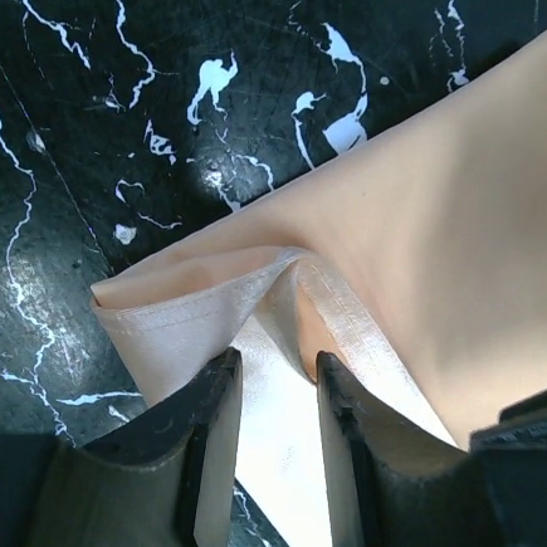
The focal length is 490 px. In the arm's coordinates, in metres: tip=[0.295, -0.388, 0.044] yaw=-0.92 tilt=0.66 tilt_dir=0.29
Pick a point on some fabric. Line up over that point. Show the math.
Fabric: pixel (444, 257)
Spot straight below the gripper: (269, 343)
Error right in the image ≈ 0.068 m
Error up in the image ≈ 0.027 m
Image right, in the arm's axes = (cos(yaw), sin(yaw)) = (cos(-0.92), sin(-0.92)) = (0.606, -0.796)
Image up, in the arm's axes = (-sin(yaw), cos(yaw)) = (0.796, 0.606)
Move = error right × image right + error up × image up = 0.068 × (0.606, -0.796) + 0.027 × (0.796, 0.606) = (0.063, -0.038) m
New position = tip + move = (0.295, -0.388) + (0.063, -0.038) = (0.358, -0.426) m
Length of the move = √(0.063² + (-0.038)²) = 0.074 m
Lined up to begin with (within 0.02 m)? 0.074 ≥ 0.02, so no
